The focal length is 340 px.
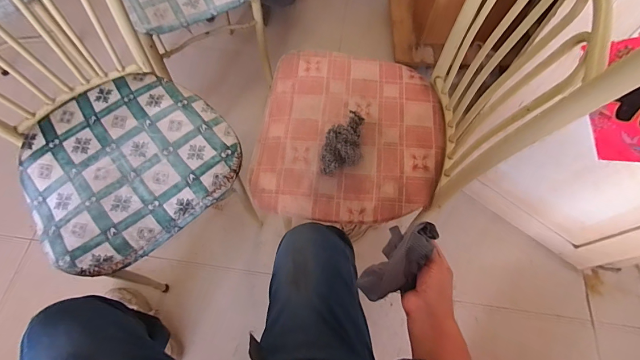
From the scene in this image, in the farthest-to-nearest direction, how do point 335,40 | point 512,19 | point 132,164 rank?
point 335,40, point 132,164, point 512,19

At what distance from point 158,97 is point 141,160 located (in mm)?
144

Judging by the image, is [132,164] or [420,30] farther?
[420,30]

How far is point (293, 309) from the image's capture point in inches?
20.89

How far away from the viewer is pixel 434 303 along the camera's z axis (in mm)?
422

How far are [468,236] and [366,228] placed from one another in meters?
0.338

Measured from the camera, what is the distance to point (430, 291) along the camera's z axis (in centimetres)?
43.0

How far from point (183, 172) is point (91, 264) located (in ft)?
0.691

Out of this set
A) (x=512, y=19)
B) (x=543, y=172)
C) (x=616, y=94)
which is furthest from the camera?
(x=543, y=172)

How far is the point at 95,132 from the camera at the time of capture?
0.663 metres

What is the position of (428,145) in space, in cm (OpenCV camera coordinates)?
(21.1, -6.8, 65.8)

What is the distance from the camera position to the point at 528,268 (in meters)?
1.017

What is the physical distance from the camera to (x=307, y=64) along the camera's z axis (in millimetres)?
742

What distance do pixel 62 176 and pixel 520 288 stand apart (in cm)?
119.0

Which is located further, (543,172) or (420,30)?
(420,30)

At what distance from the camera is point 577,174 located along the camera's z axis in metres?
0.772

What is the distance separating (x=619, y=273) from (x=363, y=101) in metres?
0.967

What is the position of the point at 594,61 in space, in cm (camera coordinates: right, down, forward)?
(25.9, -11.2, 32.1)

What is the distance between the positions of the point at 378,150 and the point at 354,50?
33.39 inches

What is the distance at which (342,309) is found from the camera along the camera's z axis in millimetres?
531

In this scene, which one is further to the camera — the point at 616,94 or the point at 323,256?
the point at 323,256

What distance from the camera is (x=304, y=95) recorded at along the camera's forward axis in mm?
704

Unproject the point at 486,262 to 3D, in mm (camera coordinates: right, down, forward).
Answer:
(517, 255, 1054)
